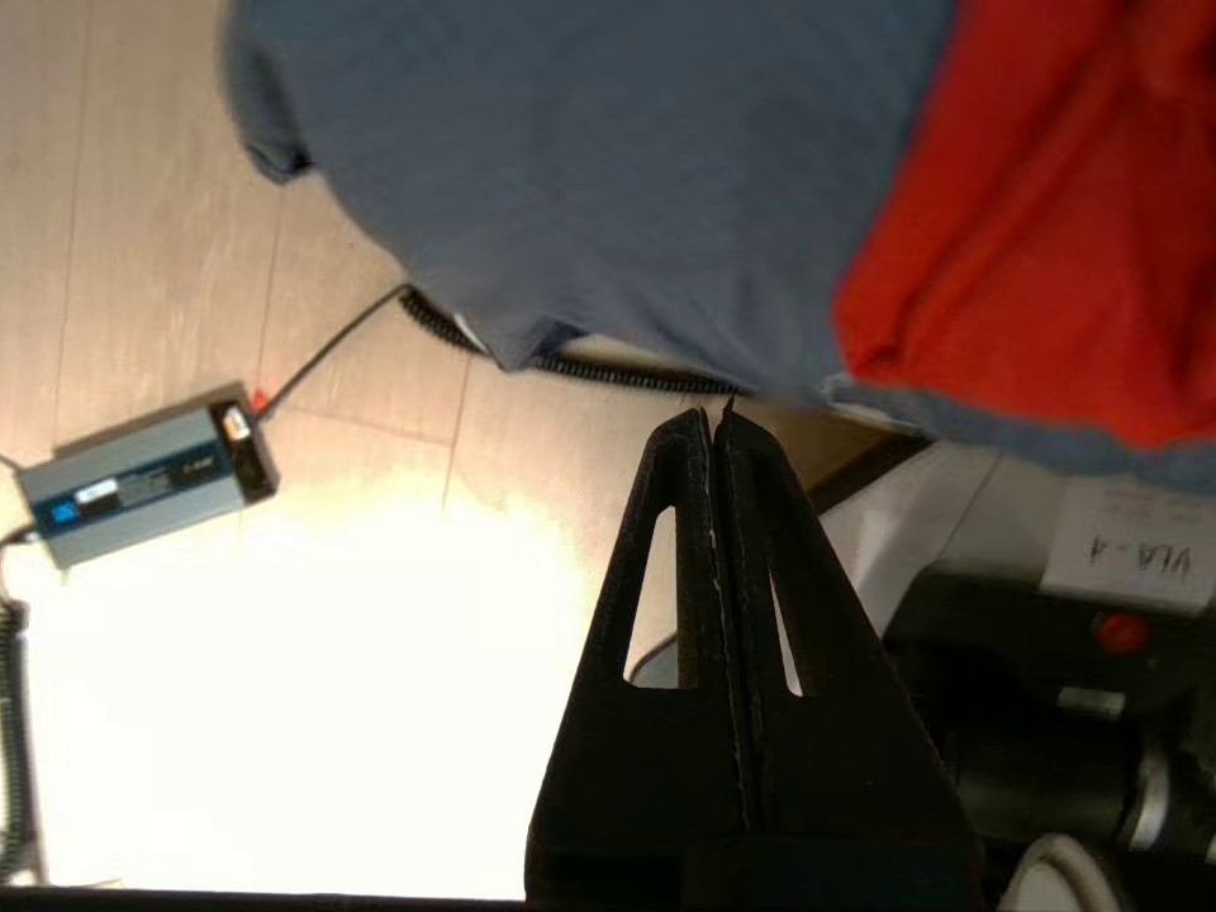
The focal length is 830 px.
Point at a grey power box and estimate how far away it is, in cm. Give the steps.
Position in the image: (143, 475)
Opposite edges: (124, 423), (164, 535)
Apparent size = √((164 − 124)² + (535 − 423)²) = 119 px
True size ≈ 11.4 cm
Distance = focal length × true size ÷ apparent size = 830 × 11.4 ÷ 119 = 79.5 cm
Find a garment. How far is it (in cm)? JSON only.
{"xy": [1095, 228], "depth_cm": 17.1}
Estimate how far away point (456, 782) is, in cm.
87.1
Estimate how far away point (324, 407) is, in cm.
77.0
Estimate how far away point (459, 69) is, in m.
0.201
